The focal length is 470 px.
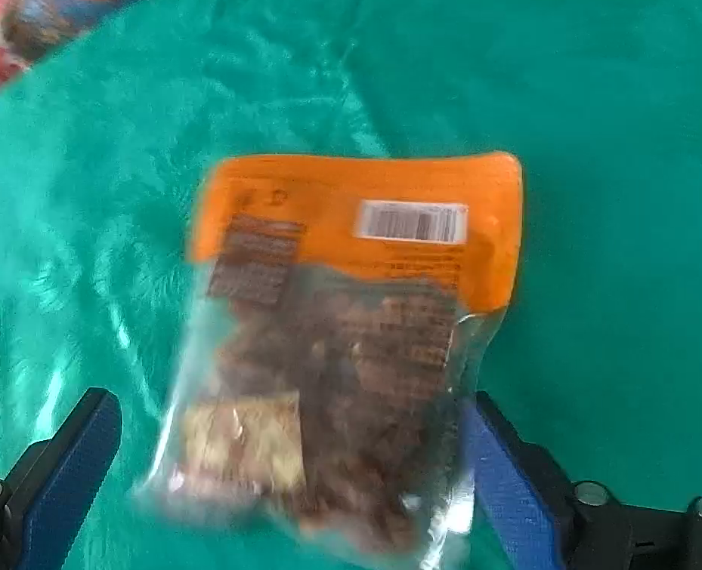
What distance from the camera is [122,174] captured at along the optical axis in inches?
6.78

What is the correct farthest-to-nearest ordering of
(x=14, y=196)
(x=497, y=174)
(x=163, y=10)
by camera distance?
(x=163, y=10) → (x=14, y=196) → (x=497, y=174)

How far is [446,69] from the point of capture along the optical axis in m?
0.158

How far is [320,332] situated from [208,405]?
1.43 inches

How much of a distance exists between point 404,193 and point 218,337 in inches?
2.71

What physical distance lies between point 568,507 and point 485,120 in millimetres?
124

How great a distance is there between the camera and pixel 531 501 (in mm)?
75

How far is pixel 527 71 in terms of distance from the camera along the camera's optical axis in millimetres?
152

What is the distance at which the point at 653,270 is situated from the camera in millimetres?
123

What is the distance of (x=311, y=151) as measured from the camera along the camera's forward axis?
157mm

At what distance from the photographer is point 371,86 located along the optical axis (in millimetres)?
161

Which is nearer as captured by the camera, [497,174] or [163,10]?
[497,174]

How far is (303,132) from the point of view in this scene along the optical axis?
0.527 ft

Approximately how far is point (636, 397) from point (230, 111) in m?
0.175

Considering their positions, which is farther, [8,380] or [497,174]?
[8,380]

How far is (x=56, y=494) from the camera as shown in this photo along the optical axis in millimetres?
68

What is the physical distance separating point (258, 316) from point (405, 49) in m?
0.118

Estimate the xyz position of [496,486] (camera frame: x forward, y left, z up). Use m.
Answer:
(0.091, -0.033, -0.044)

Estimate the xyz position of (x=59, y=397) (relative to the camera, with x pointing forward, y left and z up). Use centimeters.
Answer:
(14.7, 10.8, -4.4)

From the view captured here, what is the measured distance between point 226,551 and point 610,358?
12.6 centimetres

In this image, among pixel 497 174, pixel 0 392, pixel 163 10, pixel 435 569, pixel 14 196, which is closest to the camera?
pixel 435 569

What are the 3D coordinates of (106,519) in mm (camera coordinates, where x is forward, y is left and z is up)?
(129, 81, -83)

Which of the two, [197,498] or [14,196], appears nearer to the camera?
[197,498]
